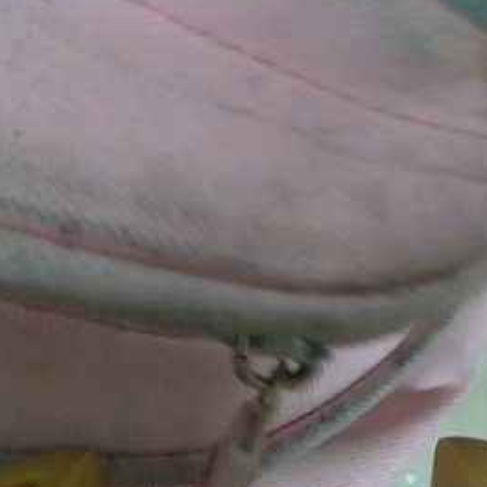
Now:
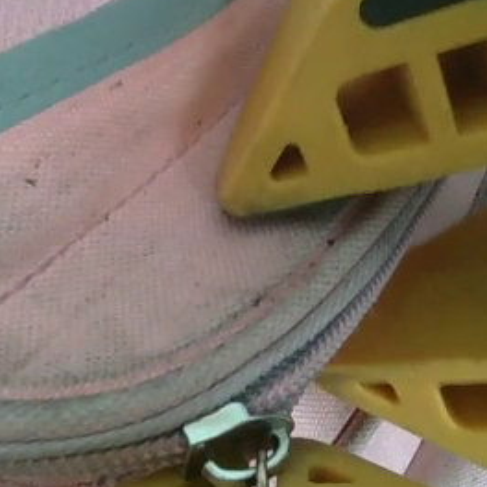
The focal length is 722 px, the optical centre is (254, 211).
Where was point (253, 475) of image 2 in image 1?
on the gripper
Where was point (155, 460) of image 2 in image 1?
moved
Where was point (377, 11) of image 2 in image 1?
moved
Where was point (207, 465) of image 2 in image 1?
on the gripper
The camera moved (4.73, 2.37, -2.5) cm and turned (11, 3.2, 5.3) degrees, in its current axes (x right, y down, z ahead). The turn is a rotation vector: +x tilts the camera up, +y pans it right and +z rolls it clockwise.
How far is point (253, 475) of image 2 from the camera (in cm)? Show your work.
Same point in image 1: it moves with the camera, so can't triangulate
Depth ≈ 8.0 cm
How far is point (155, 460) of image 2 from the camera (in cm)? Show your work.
Same point in image 1: it moved, so can't triangulate
Depth ≈ 8.3 cm
